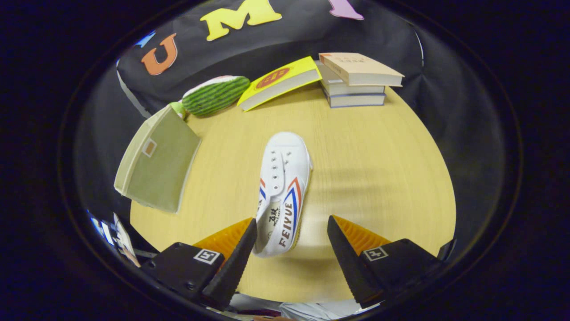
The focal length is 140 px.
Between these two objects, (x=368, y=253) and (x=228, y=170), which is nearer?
(x=368, y=253)

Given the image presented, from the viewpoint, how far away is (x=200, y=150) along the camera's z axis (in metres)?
0.379

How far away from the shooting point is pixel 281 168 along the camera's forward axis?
0.697 feet

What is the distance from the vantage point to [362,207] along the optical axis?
0.192 m

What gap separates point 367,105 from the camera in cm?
31.3

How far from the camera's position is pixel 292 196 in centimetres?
19.3

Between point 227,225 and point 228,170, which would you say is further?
point 228,170

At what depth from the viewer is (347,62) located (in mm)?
263

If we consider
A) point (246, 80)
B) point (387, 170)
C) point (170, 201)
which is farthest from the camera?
point (246, 80)

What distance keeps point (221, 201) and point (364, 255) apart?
0.893ft

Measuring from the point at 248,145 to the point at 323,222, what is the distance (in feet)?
0.838

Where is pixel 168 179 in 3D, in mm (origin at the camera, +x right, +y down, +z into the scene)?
(-307, 49, 262)

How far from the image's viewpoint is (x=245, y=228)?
11.9cm

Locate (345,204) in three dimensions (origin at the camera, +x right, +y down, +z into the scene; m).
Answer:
(0.088, 0.077, 0.203)

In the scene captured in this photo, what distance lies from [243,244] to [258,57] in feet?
2.482

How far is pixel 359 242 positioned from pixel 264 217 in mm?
128

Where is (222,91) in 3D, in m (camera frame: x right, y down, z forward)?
(-0.227, -0.274, 0.392)

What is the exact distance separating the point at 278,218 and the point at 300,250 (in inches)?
2.90

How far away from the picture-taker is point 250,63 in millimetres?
510

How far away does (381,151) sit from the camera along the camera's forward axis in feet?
0.789

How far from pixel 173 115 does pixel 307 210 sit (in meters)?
0.416

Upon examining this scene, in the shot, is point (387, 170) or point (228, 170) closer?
point (387, 170)

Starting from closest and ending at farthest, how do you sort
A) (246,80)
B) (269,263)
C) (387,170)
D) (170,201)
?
(269,263) < (387,170) < (170,201) < (246,80)
